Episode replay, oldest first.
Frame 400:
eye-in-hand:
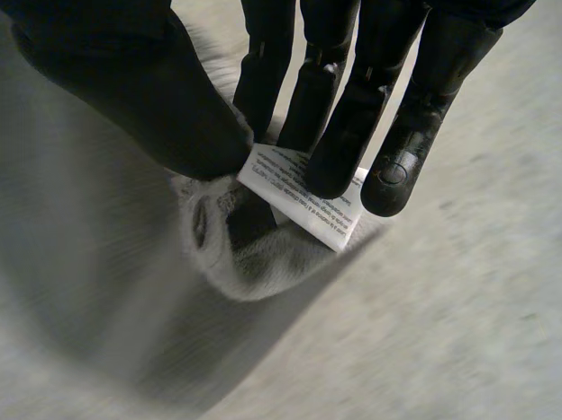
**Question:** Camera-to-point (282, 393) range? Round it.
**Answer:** 55 cm

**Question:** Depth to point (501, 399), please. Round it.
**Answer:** 62 cm

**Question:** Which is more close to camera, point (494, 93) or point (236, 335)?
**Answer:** Point (236, 335)

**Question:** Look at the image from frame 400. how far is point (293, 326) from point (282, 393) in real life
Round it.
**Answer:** 10 cm

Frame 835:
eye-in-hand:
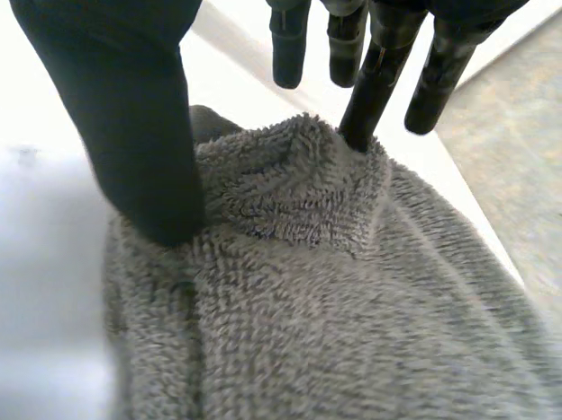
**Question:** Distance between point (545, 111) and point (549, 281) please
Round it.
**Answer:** 31 cm

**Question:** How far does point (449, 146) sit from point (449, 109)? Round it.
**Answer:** 10 cm

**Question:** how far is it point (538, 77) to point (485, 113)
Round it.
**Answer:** 10 cm

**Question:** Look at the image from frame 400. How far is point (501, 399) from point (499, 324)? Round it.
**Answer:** 13 cm

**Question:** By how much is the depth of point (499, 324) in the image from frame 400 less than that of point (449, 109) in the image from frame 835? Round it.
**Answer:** 14 cm

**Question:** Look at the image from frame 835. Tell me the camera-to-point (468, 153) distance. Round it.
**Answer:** 72 cm

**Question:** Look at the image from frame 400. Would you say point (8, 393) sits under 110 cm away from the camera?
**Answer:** Yes

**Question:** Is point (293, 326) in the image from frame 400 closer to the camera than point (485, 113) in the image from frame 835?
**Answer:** Yes

